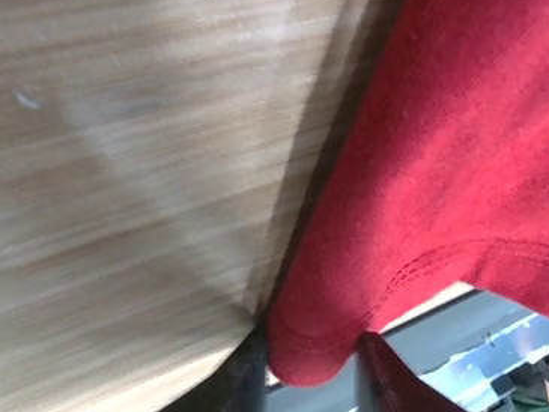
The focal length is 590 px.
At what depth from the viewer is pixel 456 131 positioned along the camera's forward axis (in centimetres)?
8.4

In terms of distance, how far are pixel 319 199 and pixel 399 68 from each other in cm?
3.1

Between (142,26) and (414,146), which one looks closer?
(142,26)

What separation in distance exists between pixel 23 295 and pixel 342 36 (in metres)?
0.06

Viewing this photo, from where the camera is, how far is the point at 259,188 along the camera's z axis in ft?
0.30

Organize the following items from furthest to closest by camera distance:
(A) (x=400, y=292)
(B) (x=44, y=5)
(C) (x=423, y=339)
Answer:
(C) (x=423, y=339) > (A) (x=400, y=292) > (B) (x=44, y=5)

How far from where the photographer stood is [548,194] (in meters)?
0.13

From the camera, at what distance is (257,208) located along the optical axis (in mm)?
96

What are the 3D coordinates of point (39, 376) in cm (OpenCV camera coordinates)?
(-4.3, 3.1, 10.9)

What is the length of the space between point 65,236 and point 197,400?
0.108 ft

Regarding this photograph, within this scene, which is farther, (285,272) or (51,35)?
(285,272)

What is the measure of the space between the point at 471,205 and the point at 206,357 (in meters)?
0.07

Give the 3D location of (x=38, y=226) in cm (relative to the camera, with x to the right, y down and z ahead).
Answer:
(-2.8, 0.3, 7.4)

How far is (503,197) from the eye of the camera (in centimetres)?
12.6

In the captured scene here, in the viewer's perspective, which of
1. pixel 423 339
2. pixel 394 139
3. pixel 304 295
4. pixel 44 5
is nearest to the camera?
pixel 44 5

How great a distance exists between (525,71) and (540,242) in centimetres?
8.3

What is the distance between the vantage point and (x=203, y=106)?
0.230ft

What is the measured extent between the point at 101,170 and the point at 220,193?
2.0 centimetres

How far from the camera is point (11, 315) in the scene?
3.43 inches

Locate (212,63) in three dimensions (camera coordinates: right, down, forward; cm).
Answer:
(-0.6, -1.5, 6.5)

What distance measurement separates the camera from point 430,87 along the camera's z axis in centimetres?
7.6

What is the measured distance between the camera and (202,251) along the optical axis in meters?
0.10
